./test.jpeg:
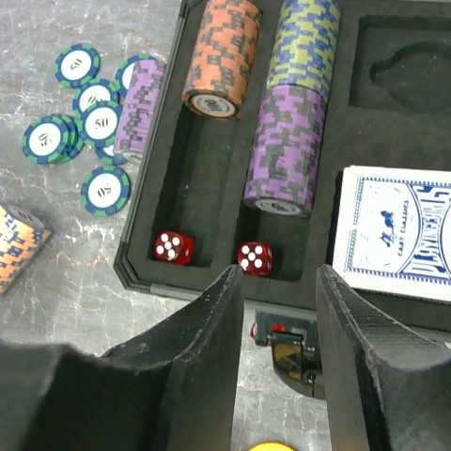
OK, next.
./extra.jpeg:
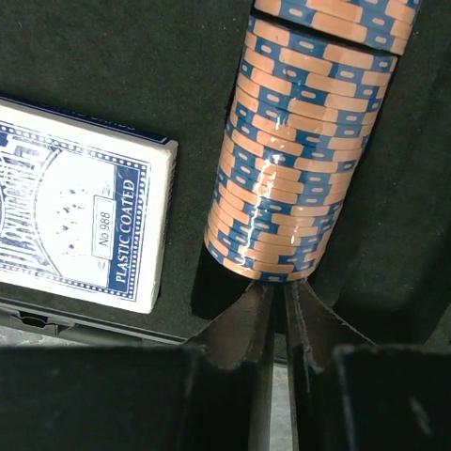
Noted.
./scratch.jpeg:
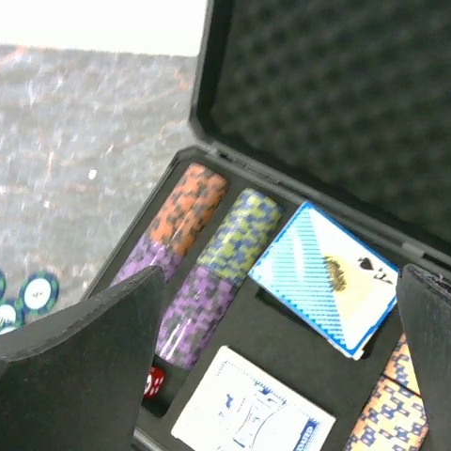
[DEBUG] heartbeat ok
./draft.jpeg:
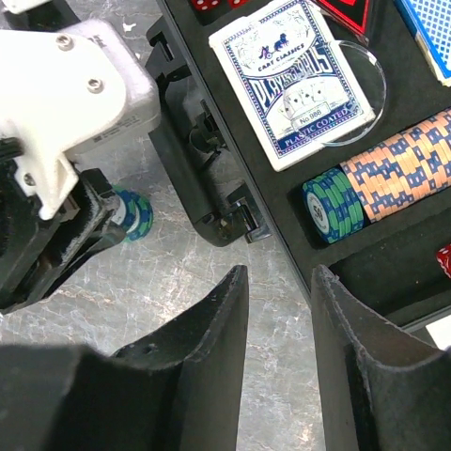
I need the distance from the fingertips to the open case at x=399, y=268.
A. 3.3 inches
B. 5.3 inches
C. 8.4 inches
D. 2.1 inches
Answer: B. 5.3 inches
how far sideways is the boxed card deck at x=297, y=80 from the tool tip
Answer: 0.4 inches to the right
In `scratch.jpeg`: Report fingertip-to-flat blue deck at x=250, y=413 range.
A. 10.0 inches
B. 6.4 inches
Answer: B. 6.4 inches
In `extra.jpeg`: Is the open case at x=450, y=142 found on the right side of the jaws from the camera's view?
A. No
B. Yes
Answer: B. Yes
